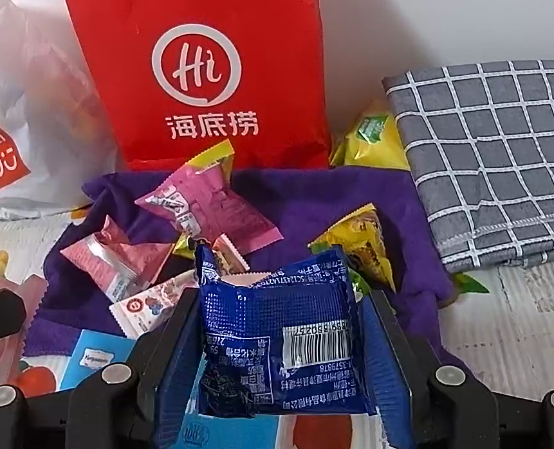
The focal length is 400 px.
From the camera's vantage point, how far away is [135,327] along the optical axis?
0.28 metres

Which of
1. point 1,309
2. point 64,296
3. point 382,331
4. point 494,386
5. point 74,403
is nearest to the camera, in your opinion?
point 74,403

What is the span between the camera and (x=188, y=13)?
0.29 m

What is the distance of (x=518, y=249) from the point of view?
0.29 m

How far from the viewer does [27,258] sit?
0.40 meters

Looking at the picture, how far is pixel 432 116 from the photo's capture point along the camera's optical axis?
0.38 metres

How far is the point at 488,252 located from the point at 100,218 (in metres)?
0.38

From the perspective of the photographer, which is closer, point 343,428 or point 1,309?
point 1,309

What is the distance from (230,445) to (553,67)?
50.0 cm

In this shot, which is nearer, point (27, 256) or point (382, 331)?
point (382, 331)

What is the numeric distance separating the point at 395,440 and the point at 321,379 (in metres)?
0.03

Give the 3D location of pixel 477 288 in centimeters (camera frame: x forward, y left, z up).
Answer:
(30.8, -17.2, -5.7)

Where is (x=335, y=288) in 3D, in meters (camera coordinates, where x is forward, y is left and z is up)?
(0.112, -0.017, -0.019)

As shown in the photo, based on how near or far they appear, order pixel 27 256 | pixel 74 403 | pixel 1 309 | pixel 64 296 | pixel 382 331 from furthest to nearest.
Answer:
pixel 27 256 → pixel 64 296 → pixel 1 309 → pixel 382 331 → pixel 74 403

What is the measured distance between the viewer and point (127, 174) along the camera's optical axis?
1.396ft

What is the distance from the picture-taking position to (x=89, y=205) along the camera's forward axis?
0.46m

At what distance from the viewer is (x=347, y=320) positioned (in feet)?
0.36

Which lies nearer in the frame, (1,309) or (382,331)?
(382,331)

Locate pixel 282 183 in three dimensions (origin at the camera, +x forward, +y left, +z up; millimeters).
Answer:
(401, -6, 42)

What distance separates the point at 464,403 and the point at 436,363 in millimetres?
17

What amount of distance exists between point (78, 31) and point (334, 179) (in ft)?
0.96

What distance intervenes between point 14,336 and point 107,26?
0.28m

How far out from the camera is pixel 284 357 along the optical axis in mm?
104
